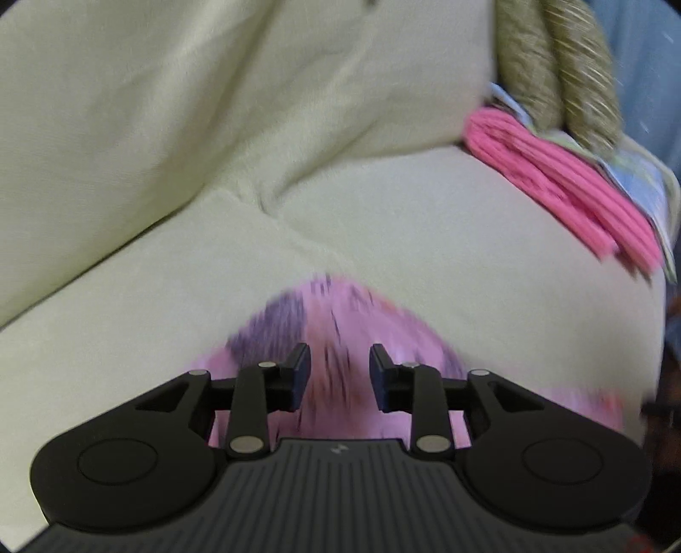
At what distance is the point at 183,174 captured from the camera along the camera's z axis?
0.318 metres

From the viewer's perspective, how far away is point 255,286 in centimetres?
26.7

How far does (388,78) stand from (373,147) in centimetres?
10.2

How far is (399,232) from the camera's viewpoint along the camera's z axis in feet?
1.088

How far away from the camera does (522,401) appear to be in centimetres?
7.5

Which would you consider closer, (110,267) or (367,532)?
(367,532)

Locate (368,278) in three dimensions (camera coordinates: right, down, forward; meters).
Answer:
(0.026, -0.005, 0.284)

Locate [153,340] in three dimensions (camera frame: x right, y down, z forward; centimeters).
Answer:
(-14.8, 4.5, 21.9)

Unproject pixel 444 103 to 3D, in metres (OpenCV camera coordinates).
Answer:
(0.164, -0.282, 0.417)

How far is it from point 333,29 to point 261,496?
0.381 metres

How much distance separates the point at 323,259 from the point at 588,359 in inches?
11.48

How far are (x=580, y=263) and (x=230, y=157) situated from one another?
1.578 ft

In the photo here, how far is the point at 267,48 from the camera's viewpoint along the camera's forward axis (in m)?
0.257

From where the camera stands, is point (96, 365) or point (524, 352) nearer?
point (96, 365)

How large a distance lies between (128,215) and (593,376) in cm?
51.2

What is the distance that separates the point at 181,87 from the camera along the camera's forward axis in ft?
0.772

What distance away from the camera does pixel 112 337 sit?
0.701ft

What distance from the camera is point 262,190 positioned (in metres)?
0.358

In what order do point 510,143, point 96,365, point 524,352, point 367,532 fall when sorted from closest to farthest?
1. point 367,532
2. point 96,365
3. point 524,352
4. point 510,143

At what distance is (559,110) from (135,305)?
689mm

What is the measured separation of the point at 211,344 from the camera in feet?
0.735

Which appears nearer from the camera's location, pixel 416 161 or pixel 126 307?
pixel 126 307

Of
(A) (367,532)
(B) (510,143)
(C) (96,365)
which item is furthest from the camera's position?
(B) (510,143)
